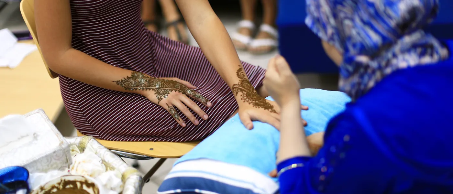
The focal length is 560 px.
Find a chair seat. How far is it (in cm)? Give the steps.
Location: (148, 146)
Opposite edges: (77, 135), (191, 149)
Apparent span = √((191 - 77)² + (149 - 135)²) = 115 px
True span ≈ 30.9 cm
Distance from the camera = focal length × true span / apparent span = 560 × 30.9 / 115 = 150.5 cm
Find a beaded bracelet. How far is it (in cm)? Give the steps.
Location: (289, 168)
Opposite edges: (277, 173), (303, 163)
Apparent span = √((303 - 277)² + (173 - 163)²) = 28 px
True span ≈ 5.6 cm
Distance from the camera = focal length × true span / apparent span = 560 × 5.6 / 28 = 112.0 cm
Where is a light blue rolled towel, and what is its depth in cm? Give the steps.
Location: (265, 134)
Opposite edges: (175, 163), (349, 98)
Apparent span = √((349 - 175)² + (163 - 98)²) = 186 px
True span ≈ 42.7 cm
Distance from the camera = focal length × true span / apparent span = 560 × 42.7 / 186 = 128.6 cm
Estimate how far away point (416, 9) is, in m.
1.042
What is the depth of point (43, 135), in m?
1.268
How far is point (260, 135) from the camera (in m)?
1.294
